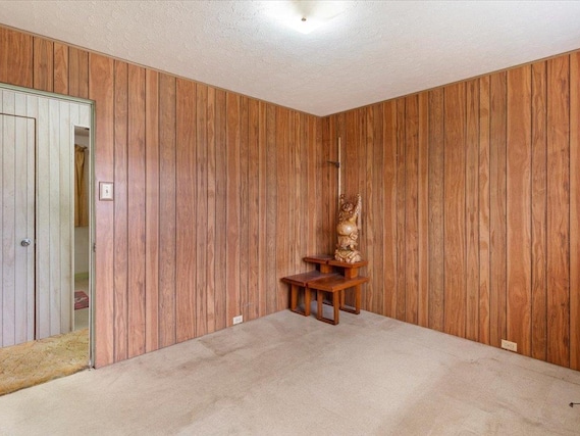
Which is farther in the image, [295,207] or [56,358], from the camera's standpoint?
[295,207]

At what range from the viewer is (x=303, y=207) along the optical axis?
4.07 m

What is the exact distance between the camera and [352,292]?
391 centimetres

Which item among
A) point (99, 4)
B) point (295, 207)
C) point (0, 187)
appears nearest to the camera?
point (99, 4)

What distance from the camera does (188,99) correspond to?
9.81 feet

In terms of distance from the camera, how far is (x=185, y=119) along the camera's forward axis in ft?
9.75

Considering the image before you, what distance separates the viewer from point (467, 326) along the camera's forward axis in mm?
2934

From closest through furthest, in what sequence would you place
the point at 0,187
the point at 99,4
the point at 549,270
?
the point at 99,4 → the point at 549,270 → the point at 0,187

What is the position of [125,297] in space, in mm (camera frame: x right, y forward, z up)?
(-1339, 2646, -651)

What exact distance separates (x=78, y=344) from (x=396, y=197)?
345 centimetres

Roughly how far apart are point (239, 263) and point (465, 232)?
2.28 metres

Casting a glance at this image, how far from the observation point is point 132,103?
267 centimetres

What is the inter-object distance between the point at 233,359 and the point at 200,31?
2.46 meters

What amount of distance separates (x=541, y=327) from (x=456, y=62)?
88.9 inches

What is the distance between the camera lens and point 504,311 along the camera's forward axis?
2.71 meters

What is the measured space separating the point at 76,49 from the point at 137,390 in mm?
2481

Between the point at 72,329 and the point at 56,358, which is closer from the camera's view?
the point at 56,358

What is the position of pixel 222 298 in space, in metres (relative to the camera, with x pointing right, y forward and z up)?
(-0.68, 3.28, -0.82)

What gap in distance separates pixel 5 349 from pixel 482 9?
4509mm

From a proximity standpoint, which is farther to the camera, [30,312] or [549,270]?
[30,312]

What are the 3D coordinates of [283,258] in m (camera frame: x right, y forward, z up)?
(-0.07, 3.85, -0.49)

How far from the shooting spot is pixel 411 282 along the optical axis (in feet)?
11.0

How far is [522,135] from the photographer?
258 centimetres
